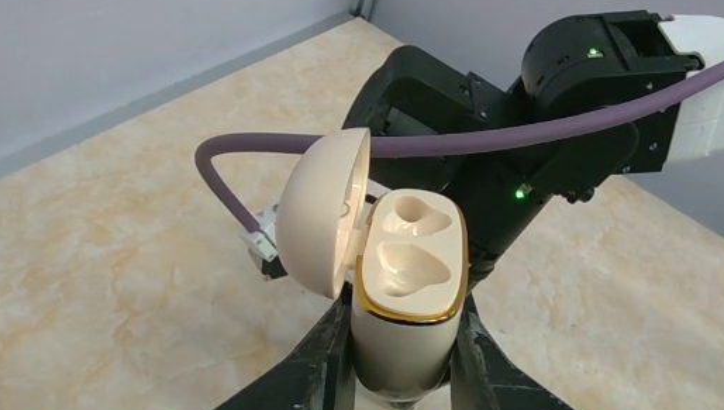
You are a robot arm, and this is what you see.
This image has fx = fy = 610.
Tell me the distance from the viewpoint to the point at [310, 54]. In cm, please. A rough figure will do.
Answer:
I'd estimate 79 cm.
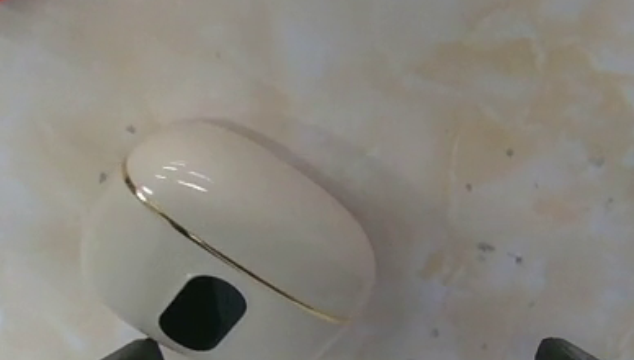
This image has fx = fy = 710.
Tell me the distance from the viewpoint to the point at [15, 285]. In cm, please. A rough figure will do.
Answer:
I'd estimate 16 cm.
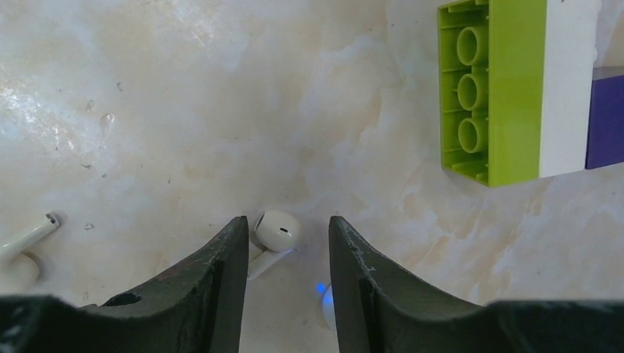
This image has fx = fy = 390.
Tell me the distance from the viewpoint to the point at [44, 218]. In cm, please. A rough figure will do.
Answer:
I'd estimate 13 cm.
